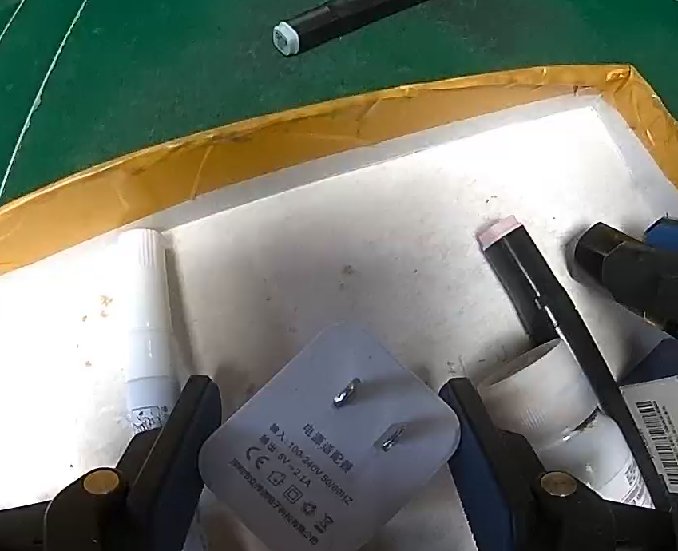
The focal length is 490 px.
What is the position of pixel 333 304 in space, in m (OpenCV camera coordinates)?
(-0.002, 0.009, 0.143)

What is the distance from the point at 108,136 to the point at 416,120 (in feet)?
0.389

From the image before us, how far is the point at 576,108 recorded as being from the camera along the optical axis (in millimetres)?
165

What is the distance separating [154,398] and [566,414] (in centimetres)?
10.7

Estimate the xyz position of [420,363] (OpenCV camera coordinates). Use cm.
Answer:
(2.4, 2.6, 14.2)

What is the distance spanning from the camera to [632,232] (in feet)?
0.541

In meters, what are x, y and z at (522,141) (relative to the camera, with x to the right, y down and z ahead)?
(0.067, -0.048, 0.165)

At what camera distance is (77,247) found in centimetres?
12.3

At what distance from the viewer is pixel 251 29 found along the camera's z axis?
0.655 feet

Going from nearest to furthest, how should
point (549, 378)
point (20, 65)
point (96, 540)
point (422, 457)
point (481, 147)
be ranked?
point (96, 540) < point (422, 457) < point (549, 378) < point (481, 147) < point (20, 65)

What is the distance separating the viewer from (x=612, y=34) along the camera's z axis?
23.6 cm

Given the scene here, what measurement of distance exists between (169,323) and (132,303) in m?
0.012

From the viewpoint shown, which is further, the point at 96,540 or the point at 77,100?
the point at 77,100

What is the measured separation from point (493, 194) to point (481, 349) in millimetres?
53

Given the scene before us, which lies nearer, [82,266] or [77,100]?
[82,266]

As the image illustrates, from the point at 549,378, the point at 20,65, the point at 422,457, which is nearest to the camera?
the point at 422,457

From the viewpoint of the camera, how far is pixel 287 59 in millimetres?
194

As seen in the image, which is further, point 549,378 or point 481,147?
point 481,147

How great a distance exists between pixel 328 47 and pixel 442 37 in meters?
0.058

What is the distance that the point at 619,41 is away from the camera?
0.766 feet

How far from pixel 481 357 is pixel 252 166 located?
8.8 cm

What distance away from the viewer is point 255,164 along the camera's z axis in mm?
127

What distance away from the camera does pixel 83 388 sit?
0.410ft
